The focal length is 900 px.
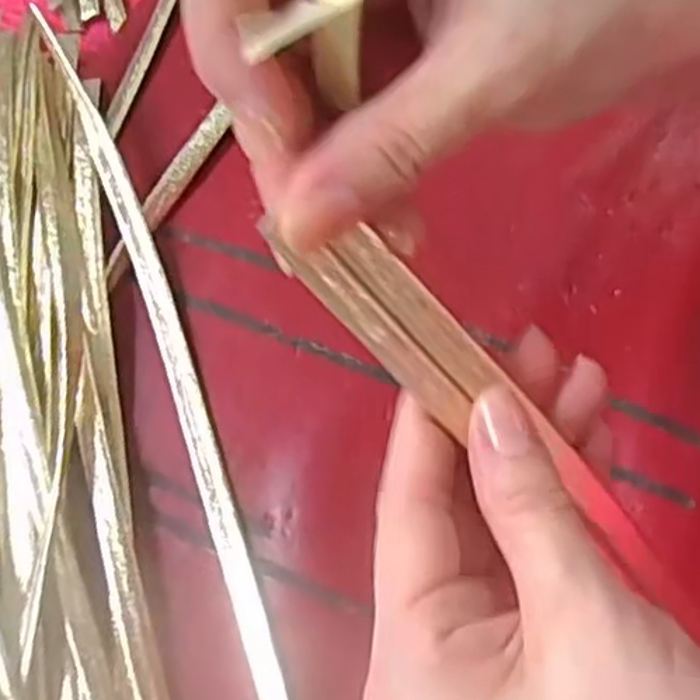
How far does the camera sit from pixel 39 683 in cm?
28.5

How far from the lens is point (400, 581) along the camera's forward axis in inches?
6.93

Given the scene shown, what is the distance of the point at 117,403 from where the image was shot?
1.050ft

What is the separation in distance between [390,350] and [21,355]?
0.178 m

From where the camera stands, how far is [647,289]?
1.051ft

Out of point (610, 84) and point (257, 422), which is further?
point (257, 422)

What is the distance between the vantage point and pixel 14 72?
0.372m

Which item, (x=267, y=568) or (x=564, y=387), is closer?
(x=564, y=387)

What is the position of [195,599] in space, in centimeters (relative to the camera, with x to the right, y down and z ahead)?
(-5.0, 8.1, 30.6)

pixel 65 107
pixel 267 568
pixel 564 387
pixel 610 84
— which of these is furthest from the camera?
pixel 65 107

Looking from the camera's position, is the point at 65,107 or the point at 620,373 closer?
the point at 620,373

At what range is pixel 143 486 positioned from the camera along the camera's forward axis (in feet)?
1.031

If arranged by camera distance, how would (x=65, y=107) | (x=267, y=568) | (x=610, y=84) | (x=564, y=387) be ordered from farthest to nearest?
1. (x=65, y=107)
2. (x=267, y=568)
3. (x=564, y=387)
4. (x=610, y=84)

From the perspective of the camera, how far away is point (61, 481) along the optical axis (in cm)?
30.8

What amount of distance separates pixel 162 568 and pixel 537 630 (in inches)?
6.78

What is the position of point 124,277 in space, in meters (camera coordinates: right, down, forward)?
(-0.083, -0.028, 0.338)

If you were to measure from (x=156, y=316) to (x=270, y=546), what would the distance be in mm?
93

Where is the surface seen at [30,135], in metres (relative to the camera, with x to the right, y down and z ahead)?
(-0.126, -0.086, 0.361)

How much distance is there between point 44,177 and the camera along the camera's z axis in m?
0.352

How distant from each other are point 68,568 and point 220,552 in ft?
0.156

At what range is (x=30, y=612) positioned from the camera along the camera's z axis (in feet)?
0.959

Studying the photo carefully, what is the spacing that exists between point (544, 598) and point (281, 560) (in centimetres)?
14.9

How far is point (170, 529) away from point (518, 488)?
162 millimetres
